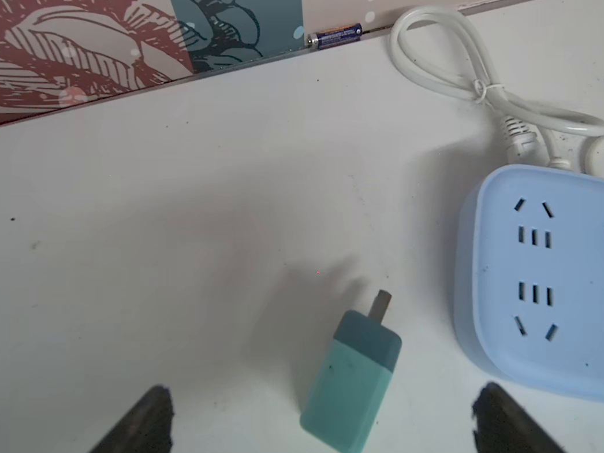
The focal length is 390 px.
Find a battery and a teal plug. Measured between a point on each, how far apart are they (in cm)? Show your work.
Battery: pixel (334, 36), depth ≈ 30.9 cm
Teal plug: pixel (351, 383), depth ≈ 15.0 cm
Difference across the image ≈ 18.0 cm
Depth difference = 30.9 − 15.0 = 15.9 cm
Straight-line distance = √(difference across the image² + depth difference²) = √(18.0² + 15.9²) = 24.0 cm
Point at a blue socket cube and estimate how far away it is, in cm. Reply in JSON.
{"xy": [574, 286], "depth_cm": 17.8}
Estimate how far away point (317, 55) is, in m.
0.282
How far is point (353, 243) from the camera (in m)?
0.219
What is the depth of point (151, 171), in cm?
23.4
